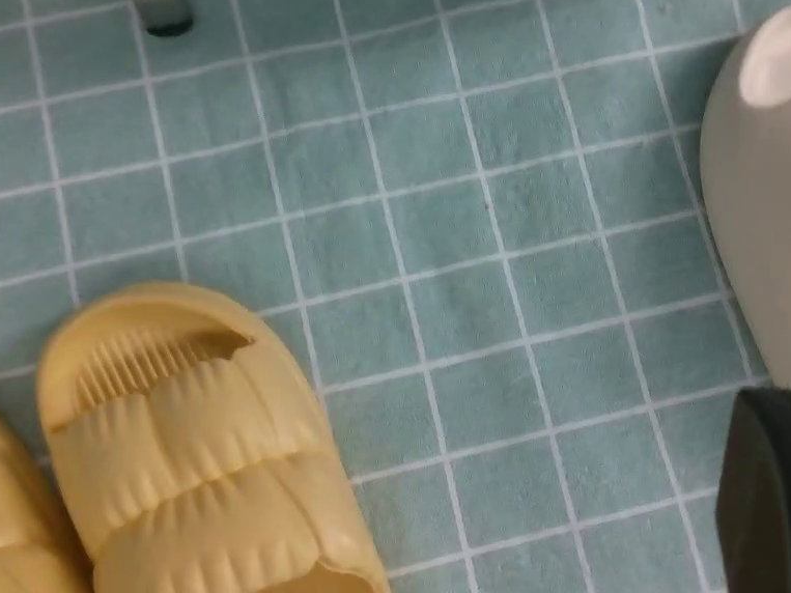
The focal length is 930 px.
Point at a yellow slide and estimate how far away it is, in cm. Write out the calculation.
Location: (203, 482)
Edges: (69, 507), (325, 416)
Apparent size = √((325 − 69)² + (507 − 416)²) = 272 px
Physical size ≈ 10.2 cm
Depth = focal length × physical size ÷ apparent size = 930 × 10.2 ÷ 272 = 34.9 cm
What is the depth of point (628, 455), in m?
0.413
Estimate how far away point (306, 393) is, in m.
0.394
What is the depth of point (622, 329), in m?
0.427
